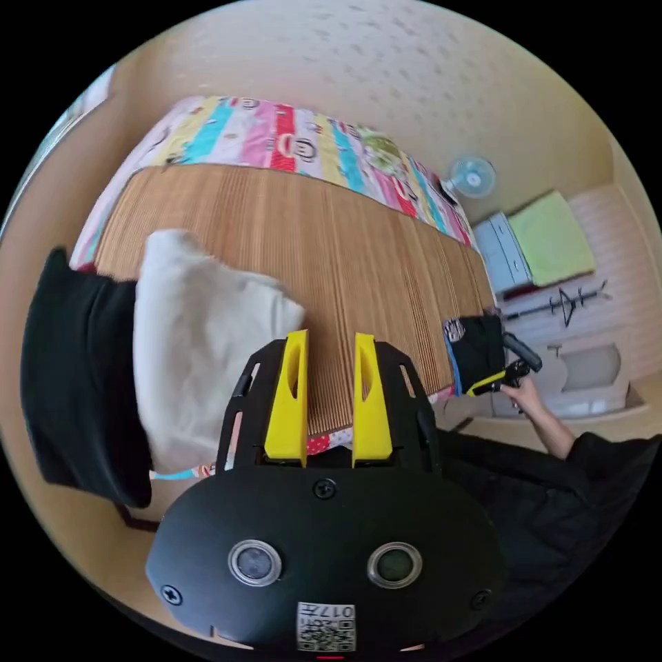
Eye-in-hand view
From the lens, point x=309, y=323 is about 51.7 cm away.
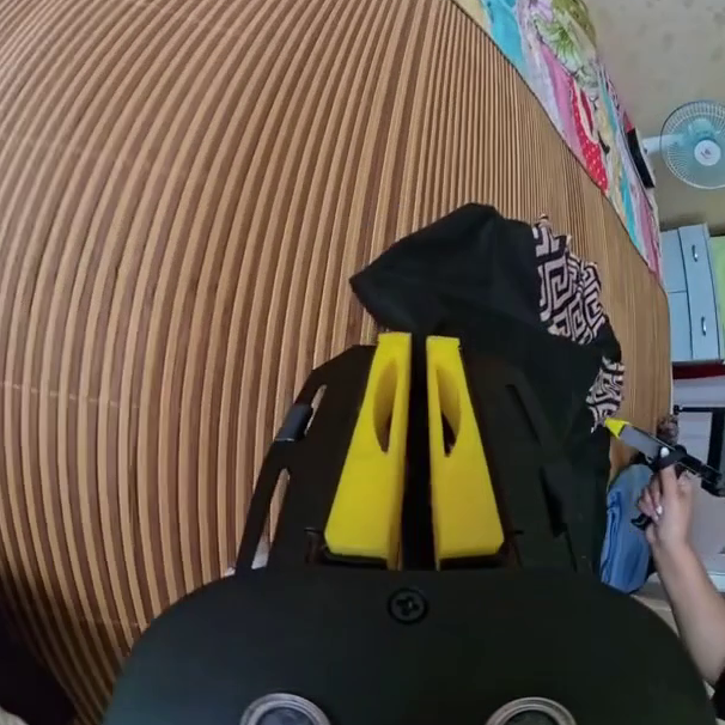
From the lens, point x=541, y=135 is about 35.5 cm away.
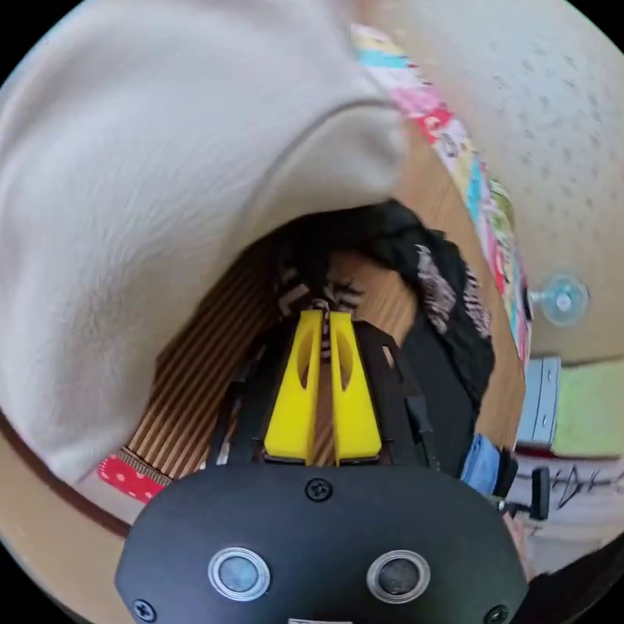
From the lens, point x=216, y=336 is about 19.9 cm away.
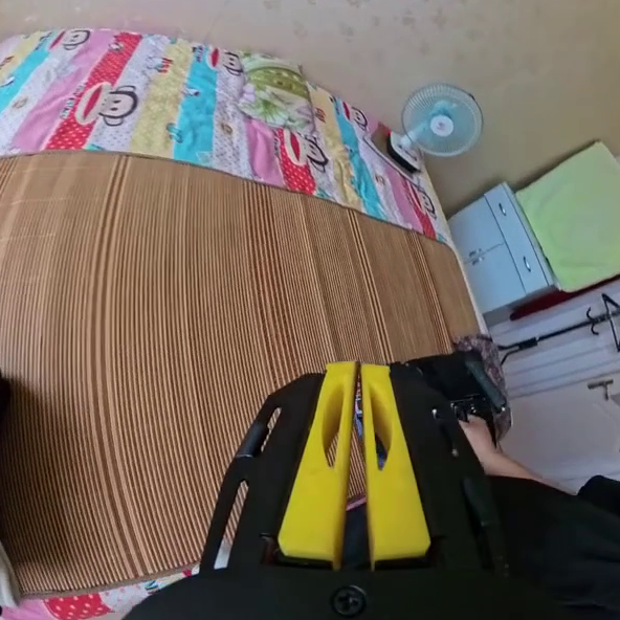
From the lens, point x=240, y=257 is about 67.9 cm away.
